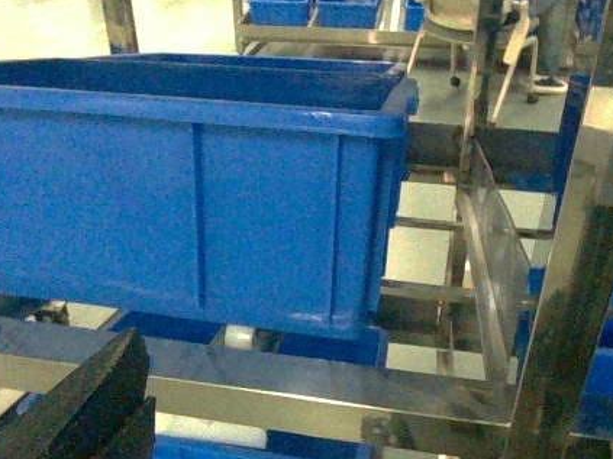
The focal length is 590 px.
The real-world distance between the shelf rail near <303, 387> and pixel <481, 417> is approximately 12.0 cm.
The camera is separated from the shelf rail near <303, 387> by 40.0 cm.
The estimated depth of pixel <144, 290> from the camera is 46.8 cm.
